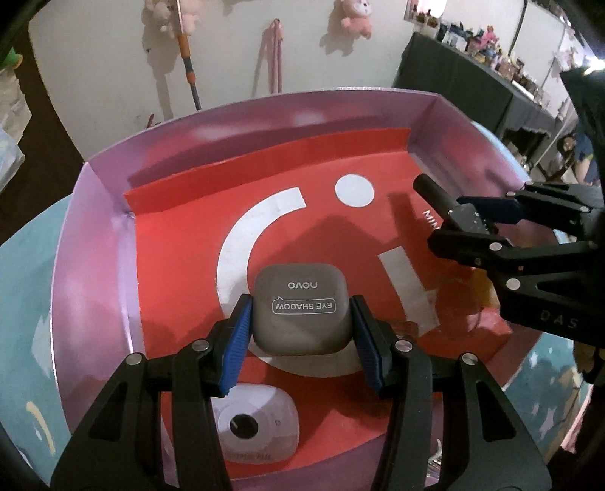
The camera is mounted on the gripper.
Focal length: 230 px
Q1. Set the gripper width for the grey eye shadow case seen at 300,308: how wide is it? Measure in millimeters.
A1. approx. 45 mm

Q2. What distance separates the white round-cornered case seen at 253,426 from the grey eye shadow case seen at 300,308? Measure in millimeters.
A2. approx. 64 mm

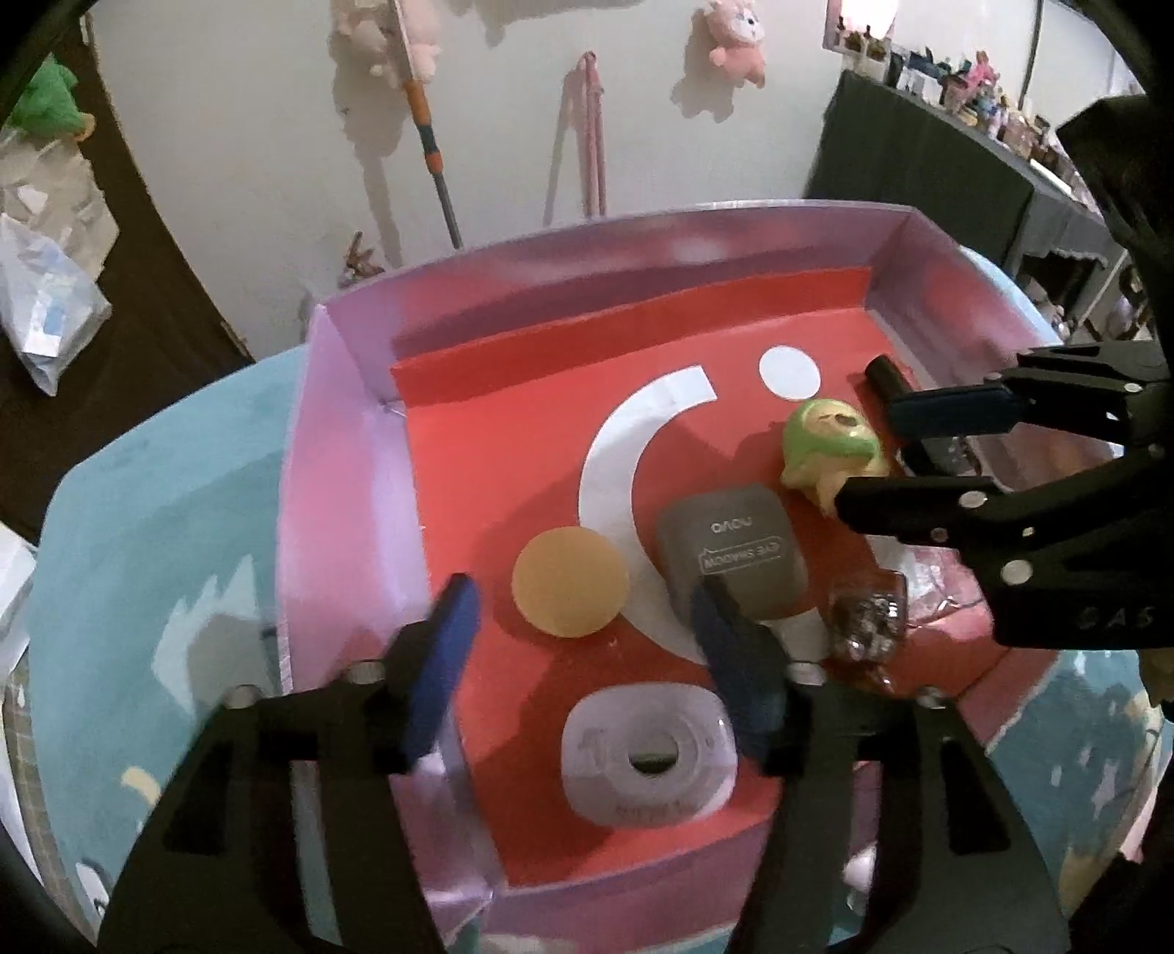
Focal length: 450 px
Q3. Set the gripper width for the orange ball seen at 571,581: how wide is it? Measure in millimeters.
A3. approx. 38 mm

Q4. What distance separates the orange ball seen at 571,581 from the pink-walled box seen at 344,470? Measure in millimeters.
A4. approx. 88 mm

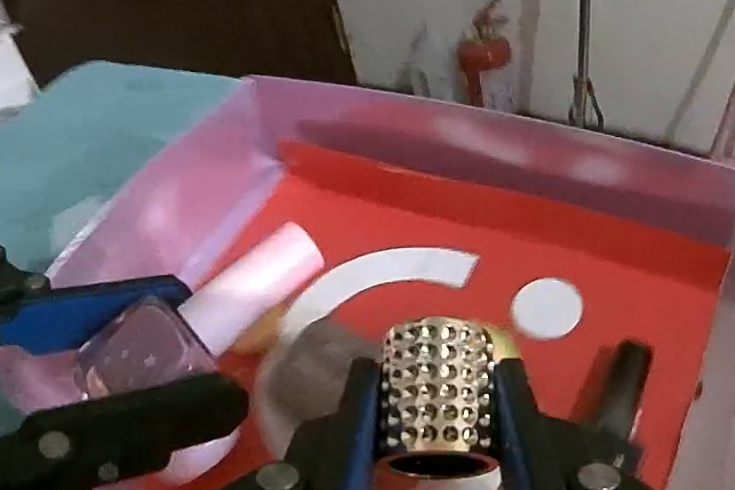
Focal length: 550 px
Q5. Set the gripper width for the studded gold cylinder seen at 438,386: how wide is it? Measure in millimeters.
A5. approx. 23 mm

